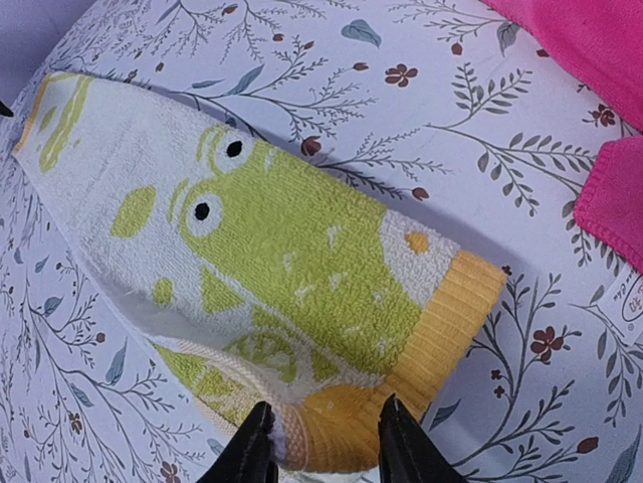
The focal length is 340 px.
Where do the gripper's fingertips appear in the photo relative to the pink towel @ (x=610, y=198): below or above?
Below.
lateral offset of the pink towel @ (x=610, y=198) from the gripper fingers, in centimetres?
Right by 11.3 cm.
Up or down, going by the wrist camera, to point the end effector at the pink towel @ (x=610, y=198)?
Up.
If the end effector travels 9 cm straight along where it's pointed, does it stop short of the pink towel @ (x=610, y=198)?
No.
